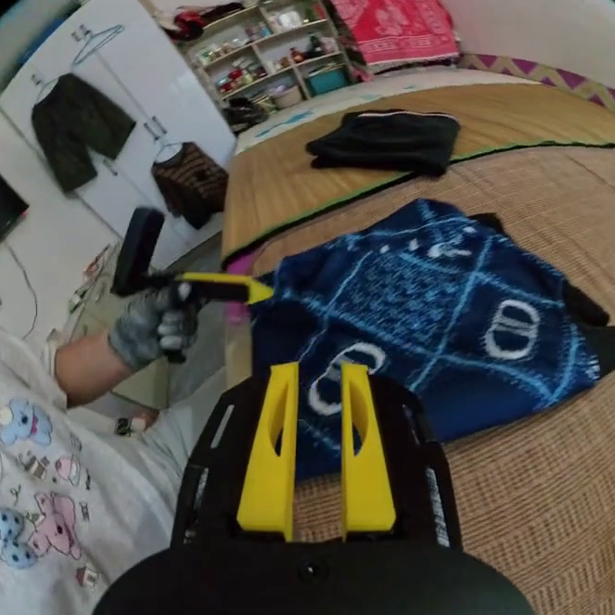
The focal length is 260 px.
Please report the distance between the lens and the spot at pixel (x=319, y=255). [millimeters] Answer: 363
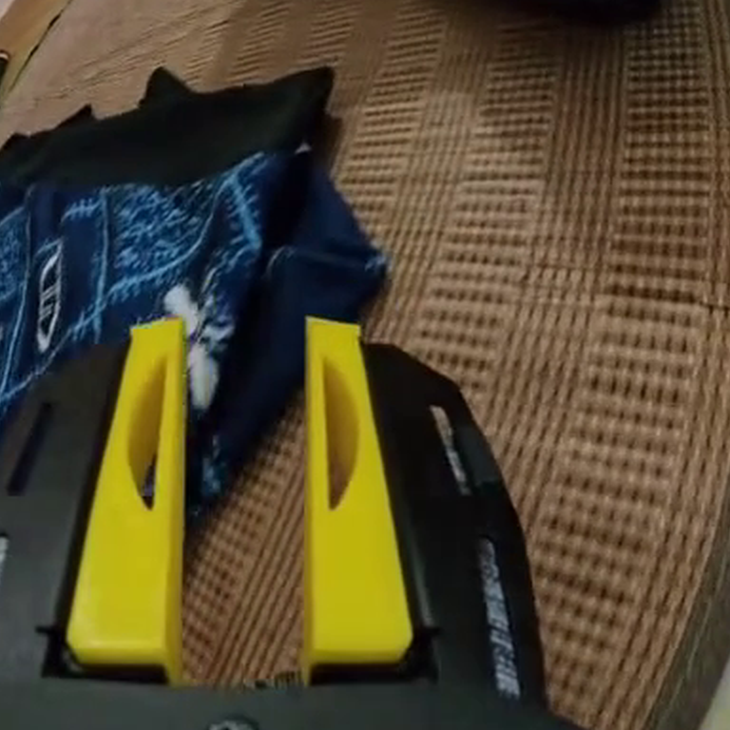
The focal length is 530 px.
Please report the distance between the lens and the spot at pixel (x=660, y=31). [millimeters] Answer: 209
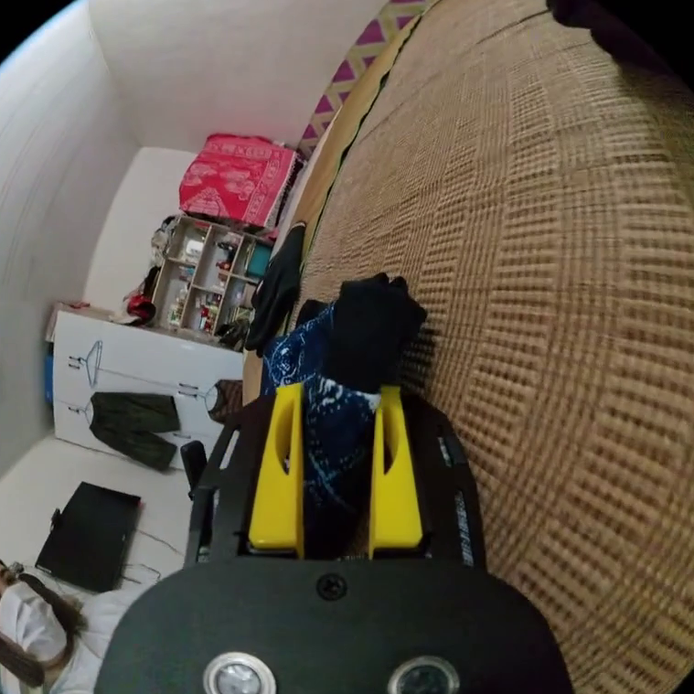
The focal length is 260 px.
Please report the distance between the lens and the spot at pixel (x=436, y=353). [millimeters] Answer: 145
